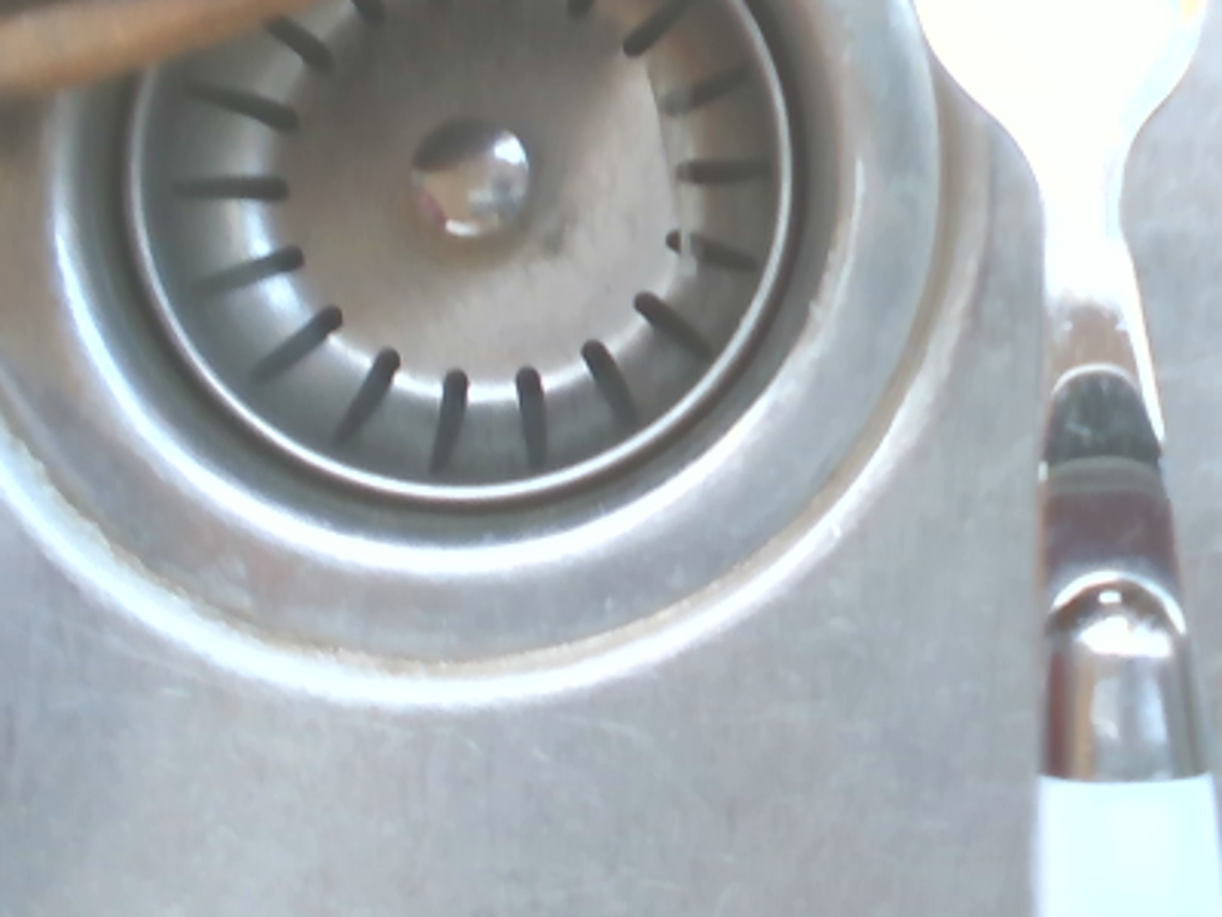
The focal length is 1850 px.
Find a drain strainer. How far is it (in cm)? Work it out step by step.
Position in the image: (459, 221)
Endpoints: (197, 375), (767, 55)
Span in pixels = sqrt((767 - 197)^2 + (375 - 55)^2) = 654 px
Real span: about 7.5 cm
Distance from the camera = focal length * real span / span in pixels = 1850 * 7.5 / 654 = 21.2 cm
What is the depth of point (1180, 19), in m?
0.148
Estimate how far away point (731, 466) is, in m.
0.206
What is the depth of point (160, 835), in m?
0.203
